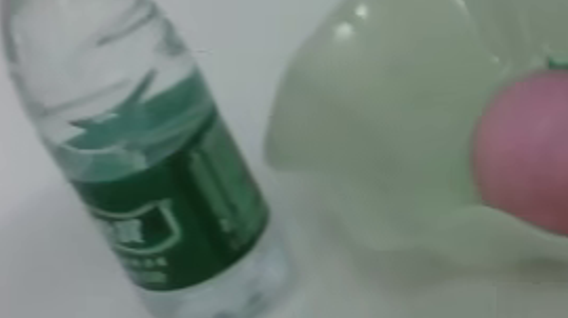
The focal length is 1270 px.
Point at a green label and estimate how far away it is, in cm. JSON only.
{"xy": [184, 217], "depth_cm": 44.5}
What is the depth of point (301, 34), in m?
0.651
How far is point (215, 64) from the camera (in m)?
0.658
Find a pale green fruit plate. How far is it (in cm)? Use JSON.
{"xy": [383, 95], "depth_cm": 52.6}
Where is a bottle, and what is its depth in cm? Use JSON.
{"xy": [116, 102], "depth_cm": 42.3}
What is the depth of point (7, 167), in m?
0.641
